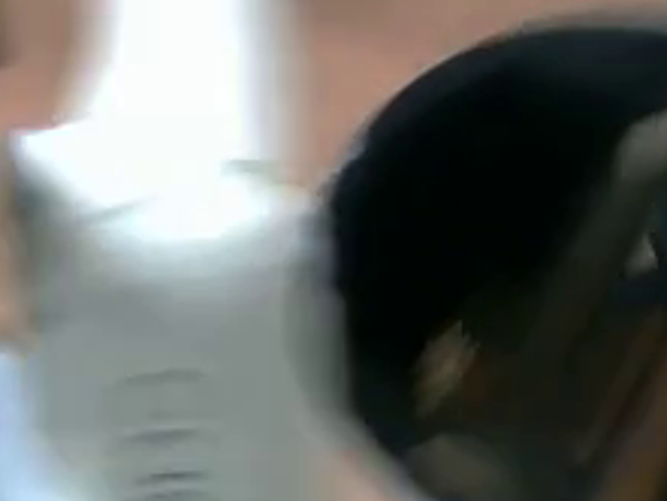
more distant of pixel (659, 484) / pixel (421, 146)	pixel (421, 146)
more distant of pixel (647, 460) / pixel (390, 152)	pixel (390, 152)
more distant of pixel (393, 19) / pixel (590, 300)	pixel (393, 19)
